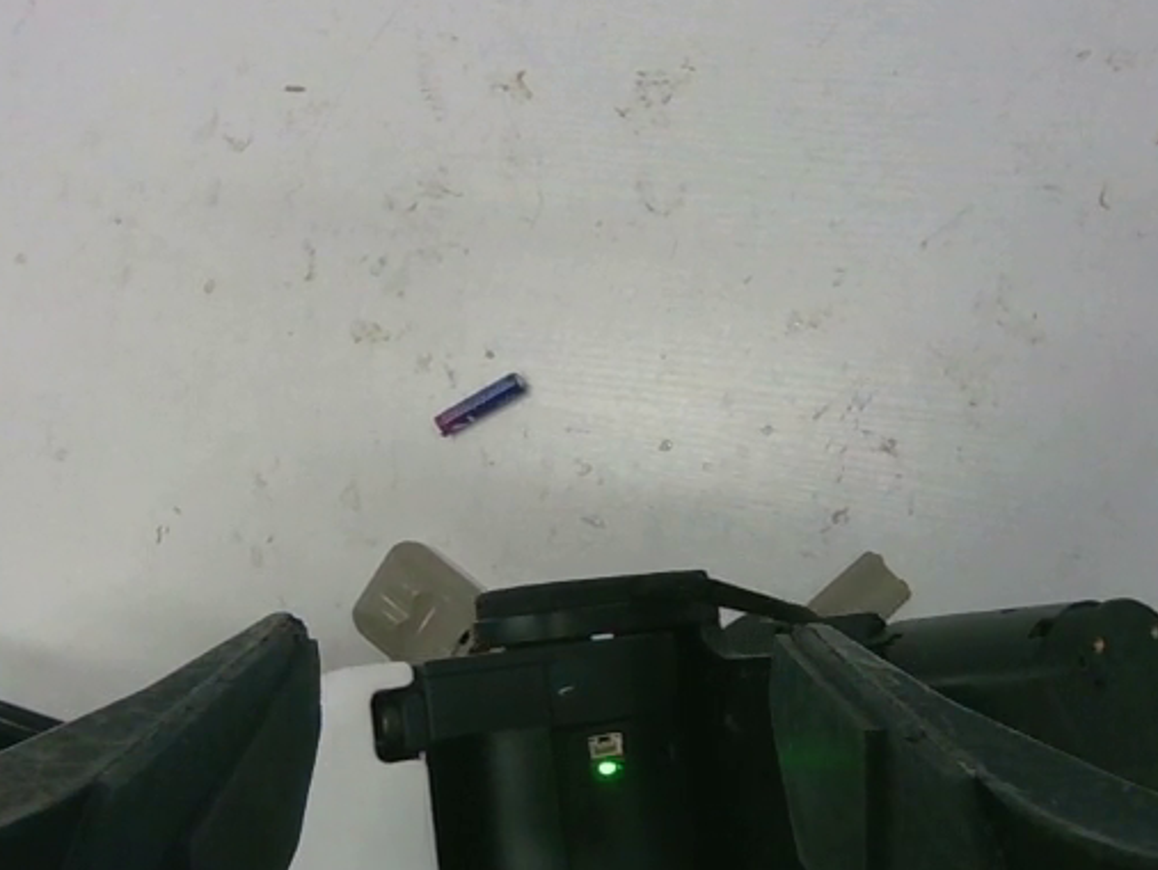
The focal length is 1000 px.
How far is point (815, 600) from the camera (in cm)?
39.4
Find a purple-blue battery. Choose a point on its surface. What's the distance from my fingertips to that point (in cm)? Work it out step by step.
Where the fingertips would meet: pixel (542, 633), depth ≈ 14.9 cm
Purple-blue battery: pixel (506, 388), depth ≈ 44.4 cm
Forward = object depth - fingertip depth = 44.4 - 14.9 = 29.5 cm
Right of the fingertips ≈ -2.2 cm
Down from the fingertips ≈ -7.3 cm
Straight-line distance = √(forward² + right² + down²) = √(29.5² + (-2.2)² + (-7.3)²) = 30.5 cm
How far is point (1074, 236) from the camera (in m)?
0.378
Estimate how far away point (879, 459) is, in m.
0.395
